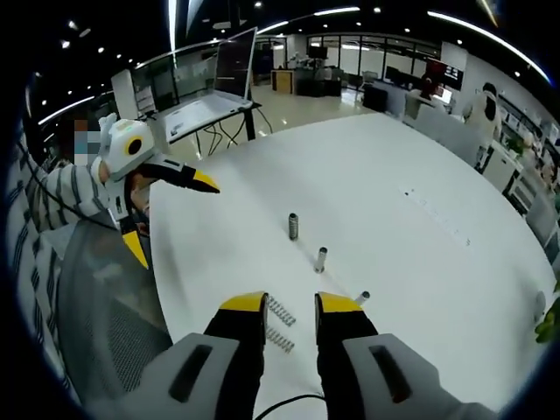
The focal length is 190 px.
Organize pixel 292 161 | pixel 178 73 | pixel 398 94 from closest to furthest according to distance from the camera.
pixel 292 161
pixel 398 94
pixel 178 73

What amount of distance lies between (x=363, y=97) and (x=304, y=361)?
4908mm

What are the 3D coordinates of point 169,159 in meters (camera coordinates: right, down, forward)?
(-0.180, -0.081, 0.232)

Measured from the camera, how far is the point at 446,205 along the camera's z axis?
14.66 inches

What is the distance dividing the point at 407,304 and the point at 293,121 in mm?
2905

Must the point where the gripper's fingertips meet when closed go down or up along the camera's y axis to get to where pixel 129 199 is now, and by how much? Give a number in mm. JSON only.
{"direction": "up", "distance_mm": 79}

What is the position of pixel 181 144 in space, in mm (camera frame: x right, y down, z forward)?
(-1631, -1052, 2372)

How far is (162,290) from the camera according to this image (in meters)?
0.254

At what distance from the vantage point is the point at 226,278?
0.910 ft

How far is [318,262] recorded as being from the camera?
0.874 feet

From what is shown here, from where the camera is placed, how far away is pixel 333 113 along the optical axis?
9.781 feet

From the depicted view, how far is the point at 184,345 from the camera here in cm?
4.9

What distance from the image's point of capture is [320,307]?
0.084 m

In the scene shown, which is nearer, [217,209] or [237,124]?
[217,209]

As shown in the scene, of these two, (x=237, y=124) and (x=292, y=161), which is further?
(x=237, y=124)

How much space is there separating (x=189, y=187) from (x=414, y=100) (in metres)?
1.951

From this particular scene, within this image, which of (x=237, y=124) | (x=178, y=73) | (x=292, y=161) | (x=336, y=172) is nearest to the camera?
(x=336, y=172)

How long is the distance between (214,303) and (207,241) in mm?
123

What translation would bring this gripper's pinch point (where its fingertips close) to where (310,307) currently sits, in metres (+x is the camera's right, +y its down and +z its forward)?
(0.029, 0.076, 0.118)

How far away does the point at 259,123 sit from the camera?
8.676 ft

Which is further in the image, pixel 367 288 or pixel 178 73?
pixel 178 73

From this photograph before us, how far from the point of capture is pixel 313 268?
28.8 cm

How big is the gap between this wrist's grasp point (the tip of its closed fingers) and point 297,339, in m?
0.141

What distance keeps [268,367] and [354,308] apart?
7.75 inches

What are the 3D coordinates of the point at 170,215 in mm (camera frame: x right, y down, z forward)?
(-281, 6, 379)

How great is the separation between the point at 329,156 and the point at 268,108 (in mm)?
3417

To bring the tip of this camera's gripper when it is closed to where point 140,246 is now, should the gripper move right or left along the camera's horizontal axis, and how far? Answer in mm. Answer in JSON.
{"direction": "left", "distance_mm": 174}
